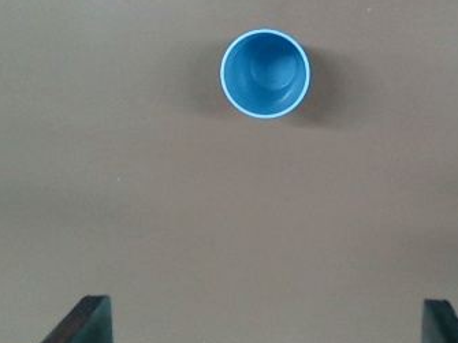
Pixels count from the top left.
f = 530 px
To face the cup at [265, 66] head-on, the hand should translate 30 mm to the left and 69 mm up.
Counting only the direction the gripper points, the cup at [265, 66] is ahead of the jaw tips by 418 mm.
